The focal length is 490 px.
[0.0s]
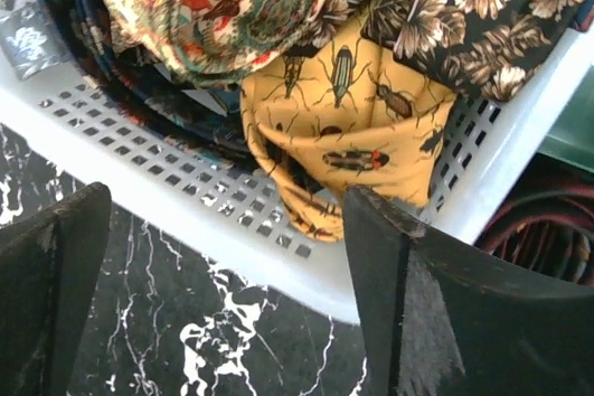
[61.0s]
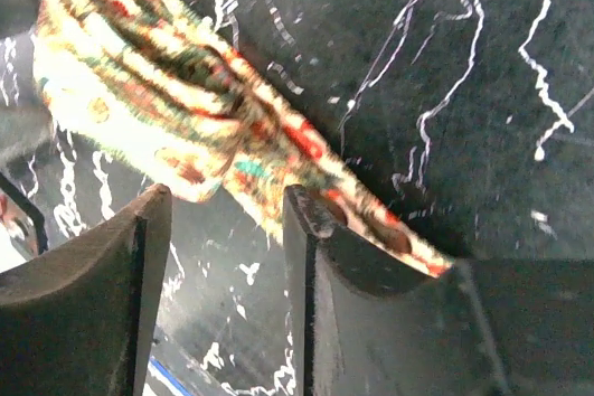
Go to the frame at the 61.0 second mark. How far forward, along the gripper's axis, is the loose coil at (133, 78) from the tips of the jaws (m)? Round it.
0.02 meters.
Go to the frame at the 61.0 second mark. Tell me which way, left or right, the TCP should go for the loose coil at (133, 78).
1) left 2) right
1
